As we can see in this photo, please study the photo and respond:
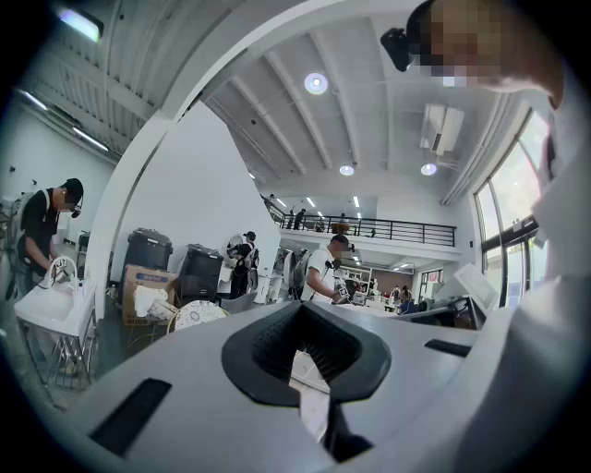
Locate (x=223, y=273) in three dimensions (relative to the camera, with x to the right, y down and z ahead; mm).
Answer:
(-1528, 806, 2619)

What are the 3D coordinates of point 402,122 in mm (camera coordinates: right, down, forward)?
(3296, -3547, 3068)

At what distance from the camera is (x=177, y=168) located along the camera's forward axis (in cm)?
182.9

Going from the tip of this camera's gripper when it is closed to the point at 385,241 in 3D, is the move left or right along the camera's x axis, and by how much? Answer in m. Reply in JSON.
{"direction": "right", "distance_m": 3.191}

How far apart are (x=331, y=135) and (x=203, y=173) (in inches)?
183.87

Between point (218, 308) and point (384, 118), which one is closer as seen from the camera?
point (218, 308)

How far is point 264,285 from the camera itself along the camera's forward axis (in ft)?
11.049

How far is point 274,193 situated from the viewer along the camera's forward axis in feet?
23.709

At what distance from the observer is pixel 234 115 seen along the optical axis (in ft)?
12.438

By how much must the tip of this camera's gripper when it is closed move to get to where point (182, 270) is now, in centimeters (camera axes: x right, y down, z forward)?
(-180.3, 50.2, 167.9)

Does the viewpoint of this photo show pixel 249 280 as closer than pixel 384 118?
Yes

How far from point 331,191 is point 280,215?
9.412 ft

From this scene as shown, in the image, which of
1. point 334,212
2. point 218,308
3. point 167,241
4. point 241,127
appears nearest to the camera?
point 218,308

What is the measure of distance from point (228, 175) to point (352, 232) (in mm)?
4939

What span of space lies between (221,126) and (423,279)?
874.3 cm

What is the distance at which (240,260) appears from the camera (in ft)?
8.751

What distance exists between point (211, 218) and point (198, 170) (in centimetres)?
96.7

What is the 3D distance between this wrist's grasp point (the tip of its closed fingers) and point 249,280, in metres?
2.883

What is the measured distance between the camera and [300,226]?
6995mm

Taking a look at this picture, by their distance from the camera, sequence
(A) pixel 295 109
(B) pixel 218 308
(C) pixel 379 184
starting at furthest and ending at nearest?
1. (C) pixel 379 184
2. (A) pixel 295 109
3. (B) pixel 218 308

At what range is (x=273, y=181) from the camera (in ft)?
24.391

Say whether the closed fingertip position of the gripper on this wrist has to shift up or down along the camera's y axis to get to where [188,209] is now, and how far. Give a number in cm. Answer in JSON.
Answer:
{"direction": "up", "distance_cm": 51.1}

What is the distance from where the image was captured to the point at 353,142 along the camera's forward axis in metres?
4.381

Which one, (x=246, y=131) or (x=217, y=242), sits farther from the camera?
(x=246, y=131)

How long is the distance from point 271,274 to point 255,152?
5216mm

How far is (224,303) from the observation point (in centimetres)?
133.9

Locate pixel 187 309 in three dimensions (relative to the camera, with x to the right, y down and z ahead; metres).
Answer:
(-0.749, 0.509, 0.746)
